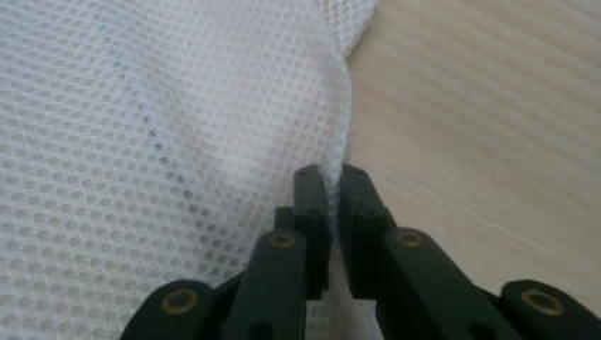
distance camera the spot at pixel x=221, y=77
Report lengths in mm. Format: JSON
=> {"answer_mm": 129}
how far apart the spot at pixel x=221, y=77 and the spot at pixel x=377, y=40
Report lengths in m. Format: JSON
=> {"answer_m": 0.078}
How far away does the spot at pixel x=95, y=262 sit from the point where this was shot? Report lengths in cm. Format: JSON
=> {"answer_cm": 9.3}
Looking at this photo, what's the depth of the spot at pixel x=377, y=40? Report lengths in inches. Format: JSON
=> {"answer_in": 5.9}
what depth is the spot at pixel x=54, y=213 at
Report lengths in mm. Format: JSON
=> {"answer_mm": 95}
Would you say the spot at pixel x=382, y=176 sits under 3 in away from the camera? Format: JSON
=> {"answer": false}
